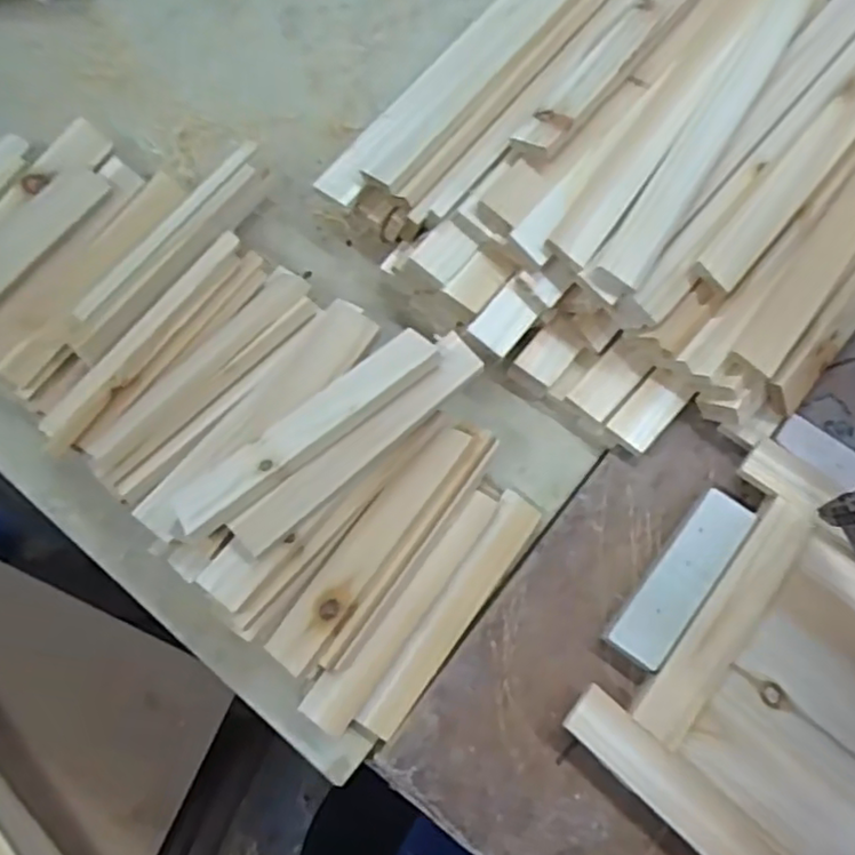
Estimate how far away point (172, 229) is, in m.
0.44
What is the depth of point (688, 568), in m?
0.40
